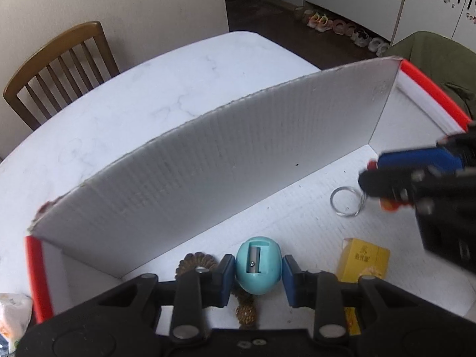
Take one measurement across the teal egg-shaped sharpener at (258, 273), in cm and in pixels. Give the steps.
Actual size ≈ 3.8 cm
Endpoints: (258, 236), (258, 294)
Apparent size = 294 − 236 = 58 px
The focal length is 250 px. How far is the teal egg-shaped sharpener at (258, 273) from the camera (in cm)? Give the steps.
Distance = focal length × actual size / apparent size = 250 × 3.8 / 58 = 16.4 cm
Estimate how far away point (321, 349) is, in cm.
5.2
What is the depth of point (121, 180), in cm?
11.4
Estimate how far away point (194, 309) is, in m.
0.07
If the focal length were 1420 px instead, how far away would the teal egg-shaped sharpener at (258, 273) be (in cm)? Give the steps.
Distance = focal length × actual size / apparent size = 1420 × 3.8 / 58 = 93.0 cm
